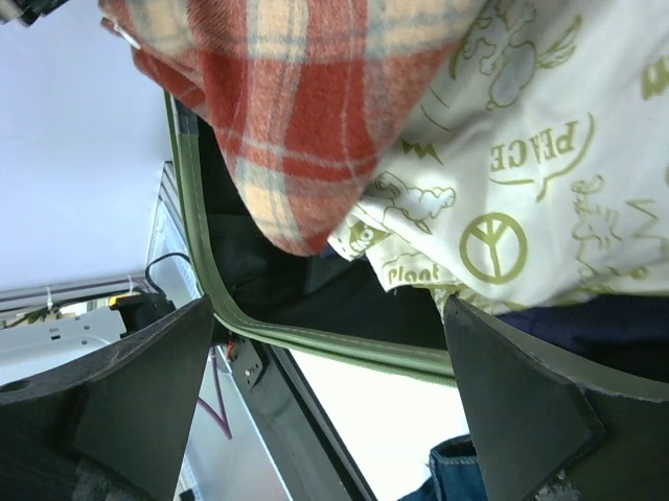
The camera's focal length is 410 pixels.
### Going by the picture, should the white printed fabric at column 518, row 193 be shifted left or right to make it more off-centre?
Right

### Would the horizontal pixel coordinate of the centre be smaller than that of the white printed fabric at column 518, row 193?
Yes

